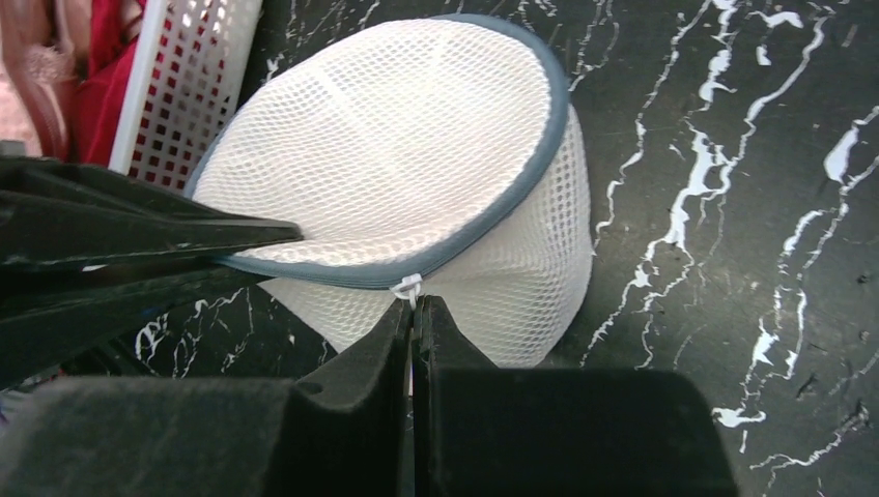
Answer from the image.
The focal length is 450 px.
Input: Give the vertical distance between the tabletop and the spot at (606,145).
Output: Approximately 0.0 cm.
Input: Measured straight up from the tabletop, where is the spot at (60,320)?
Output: Approximately 20.1 cm.
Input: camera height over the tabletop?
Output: Approximately 26.9 cm.
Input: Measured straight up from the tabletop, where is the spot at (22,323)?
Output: Approximately 20.7 cm.
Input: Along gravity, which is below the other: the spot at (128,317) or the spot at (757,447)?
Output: The spot at (757,447).
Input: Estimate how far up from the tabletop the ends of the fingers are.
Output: Approximately 13.2 cm.
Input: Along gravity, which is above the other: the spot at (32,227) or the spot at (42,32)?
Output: The spot at (32,227).
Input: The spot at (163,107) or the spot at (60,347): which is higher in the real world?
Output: The spot at (60,347).
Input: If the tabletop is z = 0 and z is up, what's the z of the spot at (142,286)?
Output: Approximately 18.5 cm.
